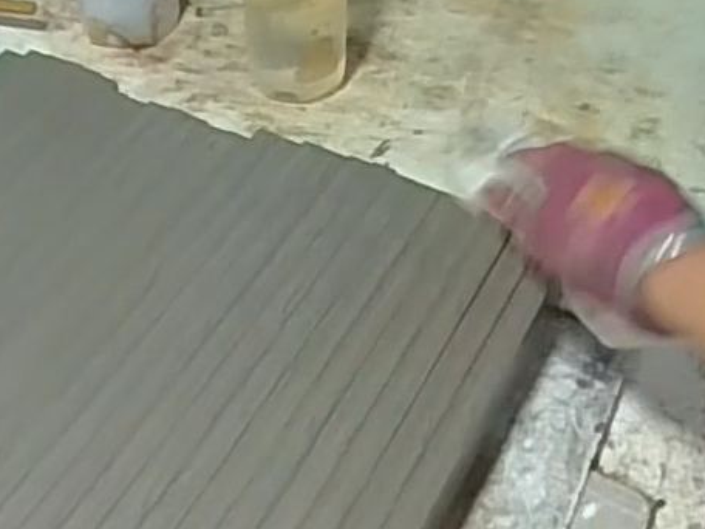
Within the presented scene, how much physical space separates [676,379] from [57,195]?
363 millimetres

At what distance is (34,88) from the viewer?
59.9cm

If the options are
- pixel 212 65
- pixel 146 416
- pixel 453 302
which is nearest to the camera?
pixel 146 416

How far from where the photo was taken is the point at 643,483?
0.53 meters

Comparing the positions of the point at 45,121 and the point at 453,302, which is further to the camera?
the point at 45,121

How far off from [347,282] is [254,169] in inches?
3.93

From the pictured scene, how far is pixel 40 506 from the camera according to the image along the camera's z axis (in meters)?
0.41

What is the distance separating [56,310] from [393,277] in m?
0.18

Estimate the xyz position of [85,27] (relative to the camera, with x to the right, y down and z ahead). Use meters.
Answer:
(-0.222, -0.199, 0.771)

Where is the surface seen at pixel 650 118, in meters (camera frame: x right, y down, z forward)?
(0.214, -0.106, 0.718)

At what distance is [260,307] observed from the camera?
1.612ft

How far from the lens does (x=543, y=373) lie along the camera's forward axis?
551 mm

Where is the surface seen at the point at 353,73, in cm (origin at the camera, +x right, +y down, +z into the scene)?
(0.0, -15.0, 75.0)

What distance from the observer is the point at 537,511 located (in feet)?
1.62

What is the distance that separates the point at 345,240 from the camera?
1.722 feet

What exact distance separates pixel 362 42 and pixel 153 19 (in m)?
0.17

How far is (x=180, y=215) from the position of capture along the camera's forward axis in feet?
1.74

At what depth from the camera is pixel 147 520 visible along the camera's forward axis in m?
0.41

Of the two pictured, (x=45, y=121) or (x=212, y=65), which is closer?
(x=45, y=121)

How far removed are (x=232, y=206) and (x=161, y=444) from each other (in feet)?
0.51

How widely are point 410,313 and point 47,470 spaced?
0.643 feet

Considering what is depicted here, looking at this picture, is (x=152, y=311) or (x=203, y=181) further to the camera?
(x=203, y=181)

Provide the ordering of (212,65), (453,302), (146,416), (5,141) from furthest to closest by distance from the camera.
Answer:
(212,65), (5,141), (453,302), (146,416)
